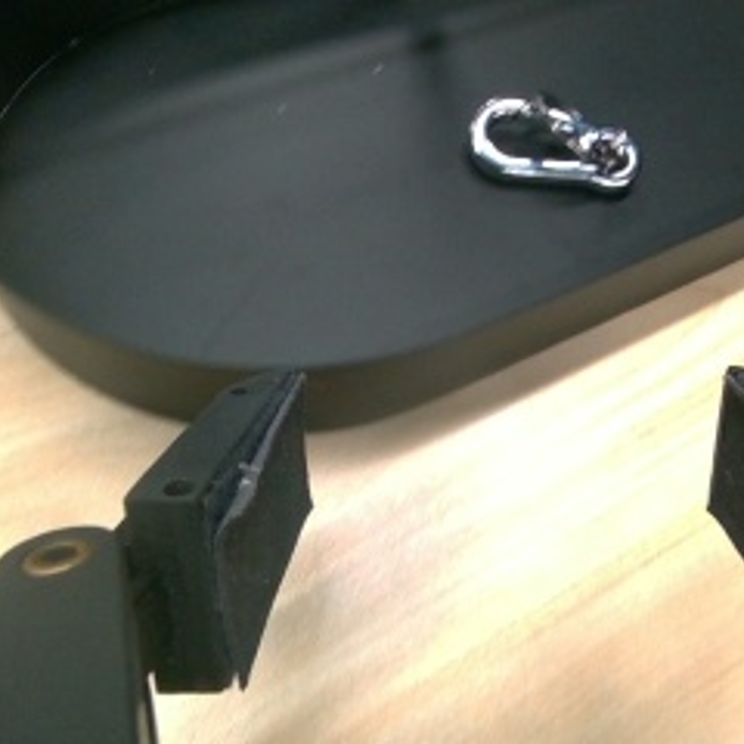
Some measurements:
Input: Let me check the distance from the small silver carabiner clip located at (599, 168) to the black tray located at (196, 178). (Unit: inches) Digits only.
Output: 4.3
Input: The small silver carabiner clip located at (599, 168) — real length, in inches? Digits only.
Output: 1.9
